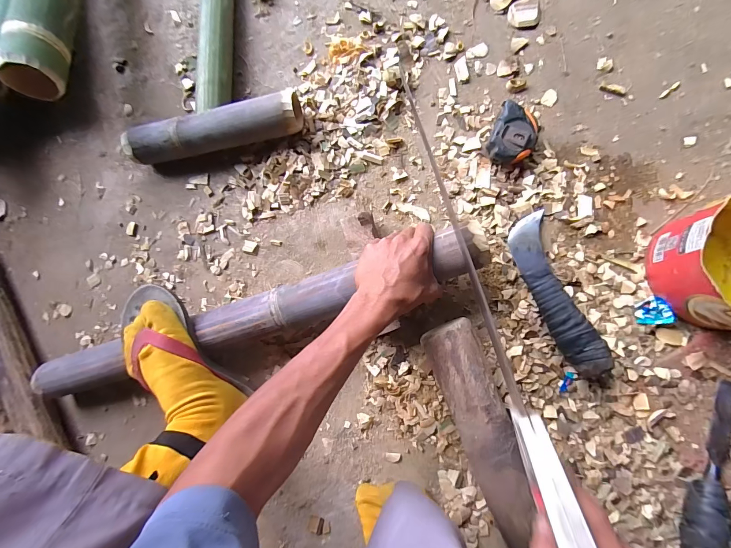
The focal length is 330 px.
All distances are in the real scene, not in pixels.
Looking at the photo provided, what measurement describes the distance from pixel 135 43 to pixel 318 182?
387 mm

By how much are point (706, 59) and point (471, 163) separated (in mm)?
317

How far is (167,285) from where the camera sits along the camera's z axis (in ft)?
1.64

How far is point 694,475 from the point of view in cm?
37.8

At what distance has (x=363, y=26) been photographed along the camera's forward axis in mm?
501

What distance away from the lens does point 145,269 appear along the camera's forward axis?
50.4 cm

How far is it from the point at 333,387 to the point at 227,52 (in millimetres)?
504

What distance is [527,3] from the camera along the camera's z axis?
46.5 cm

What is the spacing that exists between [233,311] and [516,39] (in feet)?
1.76

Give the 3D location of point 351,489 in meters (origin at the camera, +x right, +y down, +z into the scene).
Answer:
(-0.019, 0.288, 0.445)

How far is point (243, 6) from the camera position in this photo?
1.712 ft

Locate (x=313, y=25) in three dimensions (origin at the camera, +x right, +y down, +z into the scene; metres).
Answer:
(-0.079, -0.381, 0.509)

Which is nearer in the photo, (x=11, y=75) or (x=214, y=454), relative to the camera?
(x=214, y=454)

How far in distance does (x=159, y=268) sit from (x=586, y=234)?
605mm

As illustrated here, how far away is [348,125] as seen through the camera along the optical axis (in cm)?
48.0

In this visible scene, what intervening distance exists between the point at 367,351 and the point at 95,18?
2.272 ft

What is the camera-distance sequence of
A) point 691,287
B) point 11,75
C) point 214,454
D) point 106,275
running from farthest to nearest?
point 106,275, point 11,75, point 691,287, point 214,454

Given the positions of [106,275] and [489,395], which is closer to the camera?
[489,395]

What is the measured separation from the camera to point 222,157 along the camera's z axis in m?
0.50

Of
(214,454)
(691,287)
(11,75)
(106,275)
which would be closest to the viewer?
(214,454)

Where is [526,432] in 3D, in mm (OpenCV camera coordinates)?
(121, 119, 250)

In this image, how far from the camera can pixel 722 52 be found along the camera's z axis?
1.394 ft
